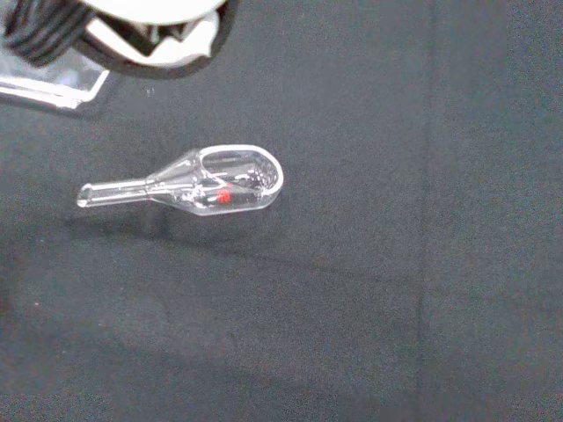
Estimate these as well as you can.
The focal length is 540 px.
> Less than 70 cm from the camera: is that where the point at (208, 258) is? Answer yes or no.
Yes
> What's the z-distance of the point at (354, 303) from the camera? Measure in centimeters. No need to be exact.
28 cm
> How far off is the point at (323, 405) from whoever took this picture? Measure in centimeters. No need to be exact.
25 cm
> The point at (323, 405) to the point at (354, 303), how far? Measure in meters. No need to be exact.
0.05 m
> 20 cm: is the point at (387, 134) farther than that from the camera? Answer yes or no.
Yes
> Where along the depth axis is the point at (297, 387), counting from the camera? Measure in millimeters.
253 mm
